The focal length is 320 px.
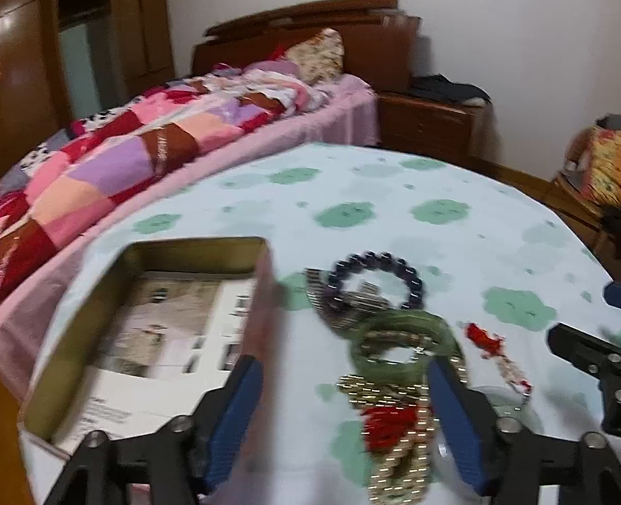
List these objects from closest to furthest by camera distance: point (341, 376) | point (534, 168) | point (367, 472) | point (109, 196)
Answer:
point (367, 472) → point (341, 376) → point (109, 196) → point (534, 168)

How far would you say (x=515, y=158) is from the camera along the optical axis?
5.042 feet

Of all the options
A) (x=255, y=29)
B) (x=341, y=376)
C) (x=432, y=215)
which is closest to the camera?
(x=341, y=376)

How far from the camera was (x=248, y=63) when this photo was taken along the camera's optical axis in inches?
79.33

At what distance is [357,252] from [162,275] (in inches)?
7.46

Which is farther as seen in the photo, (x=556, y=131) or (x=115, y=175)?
(x=556, y=131)

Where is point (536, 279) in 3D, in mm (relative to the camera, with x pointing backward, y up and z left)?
(-234, -21, -202)

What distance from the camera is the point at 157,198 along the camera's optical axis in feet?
2.725

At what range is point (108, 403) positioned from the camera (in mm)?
179

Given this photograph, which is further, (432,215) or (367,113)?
(367,113)

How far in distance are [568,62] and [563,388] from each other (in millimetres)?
1815

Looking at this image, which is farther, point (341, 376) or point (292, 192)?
point (292, 192)

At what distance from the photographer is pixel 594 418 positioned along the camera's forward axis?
0.124 metres

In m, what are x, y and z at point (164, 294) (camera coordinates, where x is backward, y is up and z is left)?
(-0.271, -0.036, 0.136)

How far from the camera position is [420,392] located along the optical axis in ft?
0.512

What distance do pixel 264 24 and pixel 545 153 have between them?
2.099 m

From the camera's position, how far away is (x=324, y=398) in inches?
7.23

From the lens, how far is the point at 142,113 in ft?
3.522

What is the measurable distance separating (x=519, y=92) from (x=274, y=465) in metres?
1.926

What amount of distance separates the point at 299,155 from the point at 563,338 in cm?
42.5

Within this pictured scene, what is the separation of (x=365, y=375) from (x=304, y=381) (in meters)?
0.043

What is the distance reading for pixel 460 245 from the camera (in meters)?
0.285

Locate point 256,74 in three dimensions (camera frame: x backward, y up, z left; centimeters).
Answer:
(-141.9, 90.4, 29.1)
